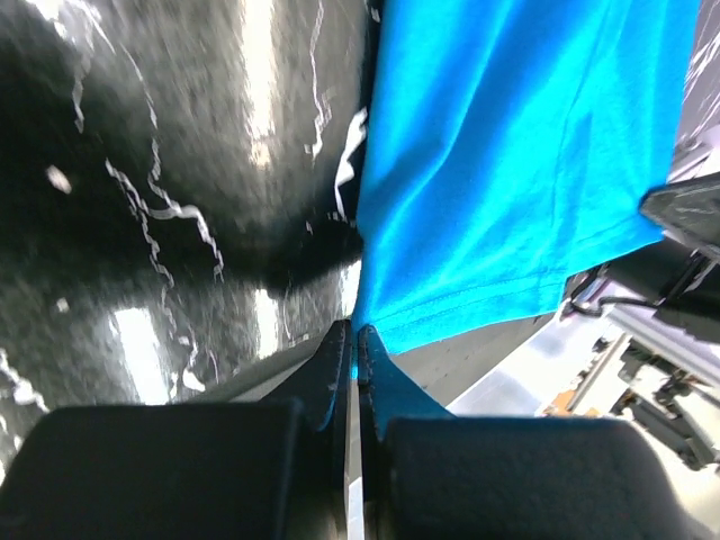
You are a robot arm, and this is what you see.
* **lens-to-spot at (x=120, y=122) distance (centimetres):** 9
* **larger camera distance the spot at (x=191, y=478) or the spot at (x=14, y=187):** spot at (x=14, y=187)
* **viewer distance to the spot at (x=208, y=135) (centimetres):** 10
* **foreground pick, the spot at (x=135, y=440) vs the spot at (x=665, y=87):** spot at (x=135, y=440)
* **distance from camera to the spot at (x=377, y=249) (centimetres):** 14
